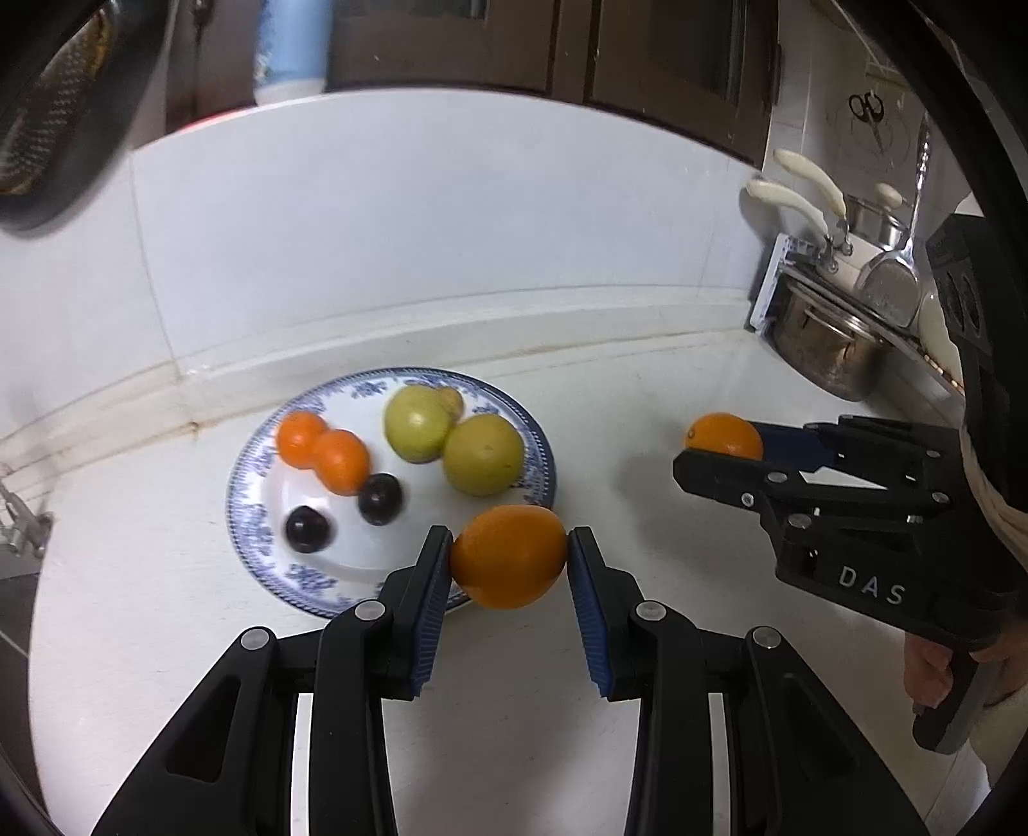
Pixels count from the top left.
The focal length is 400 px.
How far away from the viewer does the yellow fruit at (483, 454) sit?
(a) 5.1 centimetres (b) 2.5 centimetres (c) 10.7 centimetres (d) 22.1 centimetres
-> d
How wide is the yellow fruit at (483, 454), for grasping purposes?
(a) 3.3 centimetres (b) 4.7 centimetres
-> b
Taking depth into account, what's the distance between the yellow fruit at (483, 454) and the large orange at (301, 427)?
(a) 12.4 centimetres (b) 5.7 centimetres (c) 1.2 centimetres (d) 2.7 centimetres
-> a
